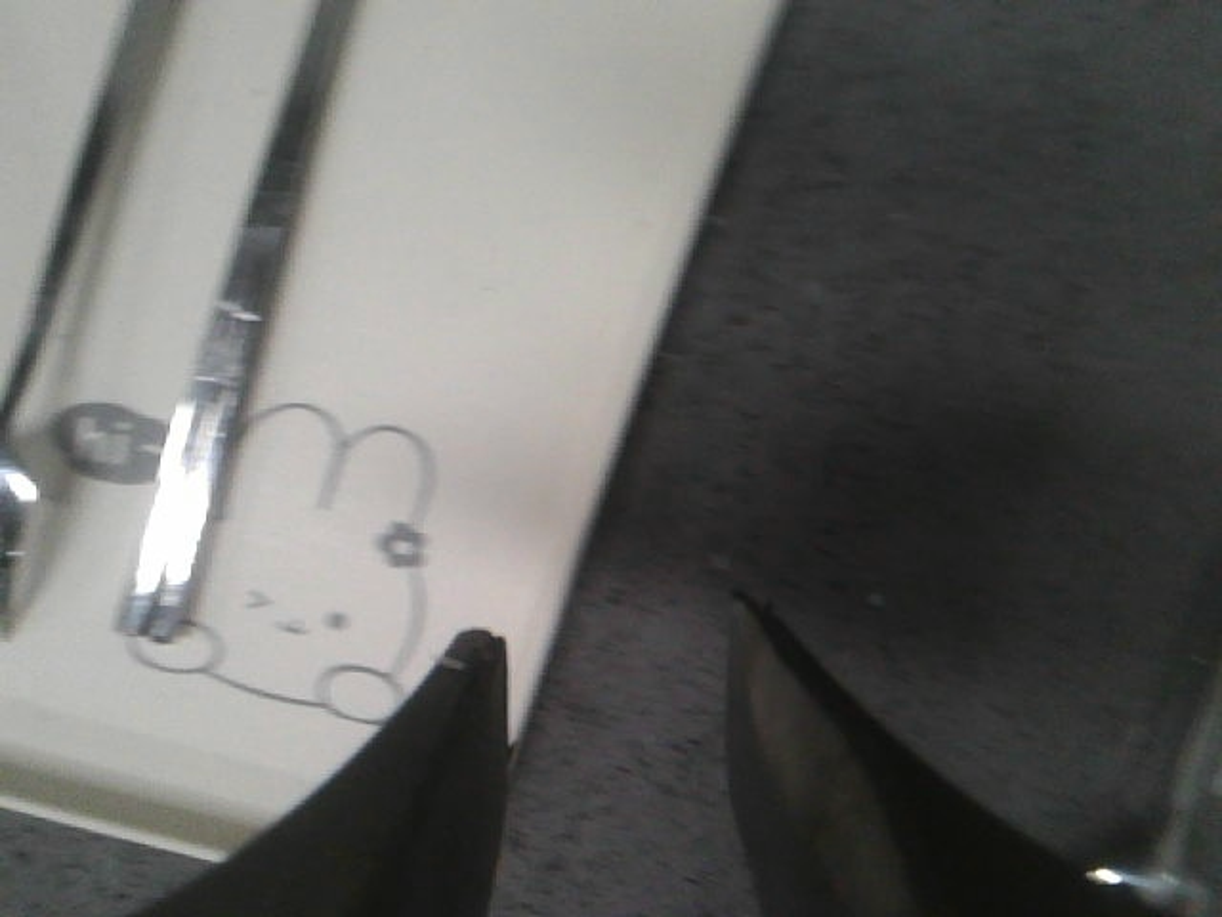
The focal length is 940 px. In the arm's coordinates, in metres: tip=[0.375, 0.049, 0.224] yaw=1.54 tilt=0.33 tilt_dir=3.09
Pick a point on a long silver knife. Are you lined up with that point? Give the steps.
Long silver knife: pixel (197, 449)
Spot straight below the gripper: (622, 556)
Error right in the image ≈ -0.099 m
Error up in the image ≈ 0.029 m
Image right, in the arm's axes = (cos(yaw), sin(yaw)) = (cos(1.54), sin(1.54)) = (0.031, 1.000)
Image up, in the arm's axes = (-sin(yaw), cos(yaw)) = (-1.000, 0.031)
Move = error right × image right + error up × image up = -0.099 × (0.031, 1.000) + 0.029 × (-1.000, 0.031) = (-0.032, -0.098) m
New position = tip + move = (0.375, 0.049) + (-0.032, -0.098) = (0.343, -0.049) m
Length of the move = √((-0.032)² + (-0.098)²) = 0.103 m
Lined up (within 0.02 m)? 0.103 ≥ 0.02, so no
